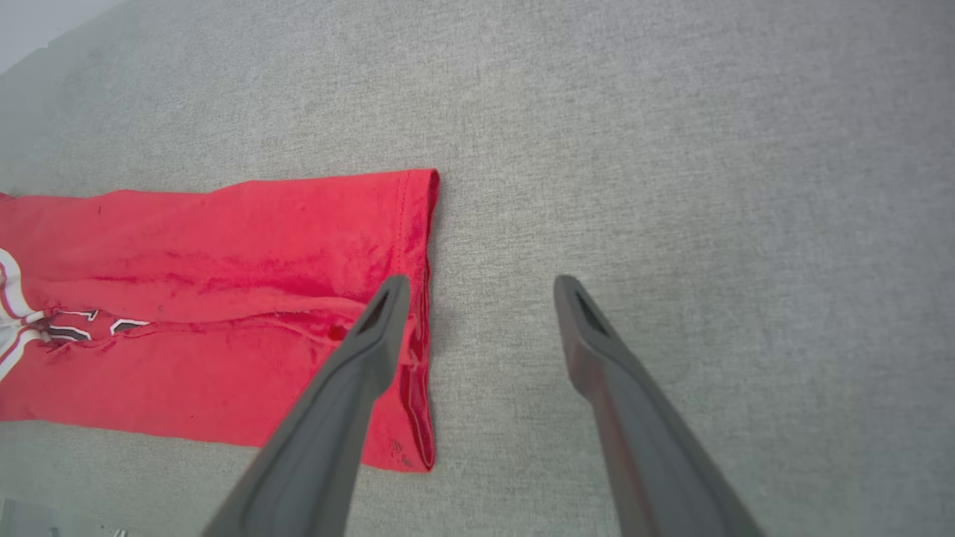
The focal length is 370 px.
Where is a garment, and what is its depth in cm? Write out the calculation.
Location: (187, 297)
Opposite edges: (219, 190), (219, 441)
Apparent size = 441 - 190 = 251 px
True size: about 14.3 cm
Depth = focal length * true size / apparent size = 370 * 14.3 / 251 = 21.1 cm
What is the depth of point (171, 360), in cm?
21.2
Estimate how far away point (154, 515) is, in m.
0.21
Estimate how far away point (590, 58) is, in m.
0.18
